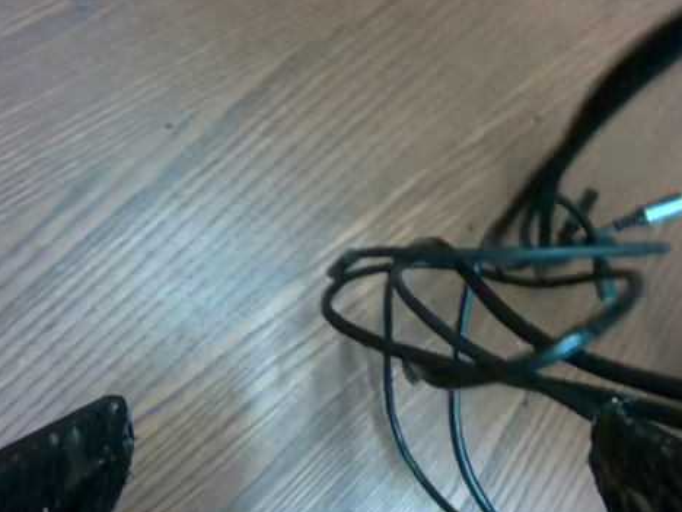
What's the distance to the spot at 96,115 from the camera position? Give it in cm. 28.9
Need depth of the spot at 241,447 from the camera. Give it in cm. 27.0
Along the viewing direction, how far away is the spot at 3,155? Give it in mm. 272
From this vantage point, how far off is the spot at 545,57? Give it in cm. 39.7
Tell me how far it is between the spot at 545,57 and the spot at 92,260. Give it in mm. 381
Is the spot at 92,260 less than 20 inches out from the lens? yep
